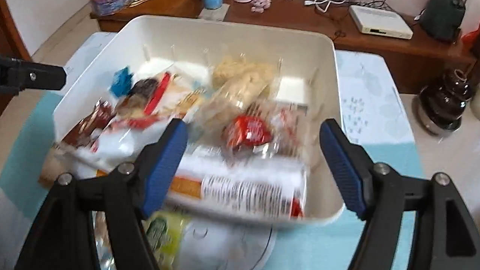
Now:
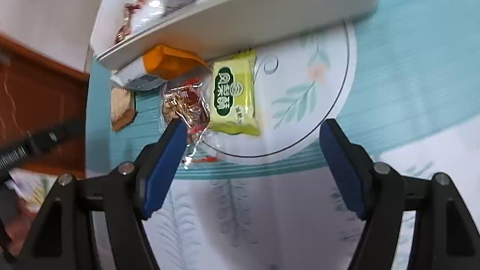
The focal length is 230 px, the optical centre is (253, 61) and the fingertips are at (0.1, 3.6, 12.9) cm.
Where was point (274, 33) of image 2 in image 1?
[214, 215]
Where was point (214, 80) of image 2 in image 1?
[150, 223]
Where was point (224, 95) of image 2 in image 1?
[154, 238]
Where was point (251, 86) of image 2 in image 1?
[179, 243]
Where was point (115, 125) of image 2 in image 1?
[42, 180]
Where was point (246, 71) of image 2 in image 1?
[179, 230]
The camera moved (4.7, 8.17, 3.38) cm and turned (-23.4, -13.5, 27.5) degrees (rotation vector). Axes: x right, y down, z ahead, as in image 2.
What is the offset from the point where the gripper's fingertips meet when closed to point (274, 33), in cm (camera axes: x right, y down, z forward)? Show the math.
In image 1: (214, 215)
Lens distortion: too large to triangulate
Depth: about 19.9 cm
Right of the camera = (x - centre x) * depth / focal length = (274 - 253) * 19.9 / 230 = 1.8 cm
Down from the camera = (y - centre y) * depth / focal length = (33 - 61) * 19.9 / 230 = -2.4 cm
Offset = (right, down, depth) - fingertips = (1.8, -2.4, 19.9) - (0.1, 3.6, 12.9) = (1.7, -6.0, 7.0) cm
If I closed now, would that point be between the fingertips? no
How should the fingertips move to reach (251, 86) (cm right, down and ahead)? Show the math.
In image 1: (179, 243)
Lens distortion: large, but it has little effect on this depth
Without the rotation = (179, 243) rotated by (23.4, 13.5, -27.5) degrees = (296, 123)
Parallax in x = 296 - 251 = 45 px
Pixels from centre = 296 - 253 = 43 px
Depth = (focal length * move right - pixels from centre * move ahead) / parallax = (230 * 4.7 - 43 * 3.38) / 45 = (1081 - 145.34) / 45 = 935.66 / 45 = 20.8 cm
Right of the camera = (x - centre x) * depth / focal length = (251 - 253) * 20.8 / 230 = -0.2 cm
Down from the camera = (y - centre y) * depth / focal length = (86 - 61) * 20.8 / 230 = 2.3 cm
Offset = (right, down, depth) - fingertips = (-0.2, 2.3, 20.8) - (0.1, 3.6, 12.9) = (-0.3, -1.3, 7.9) cm
If I closed now, would that point be between the fingertips? no
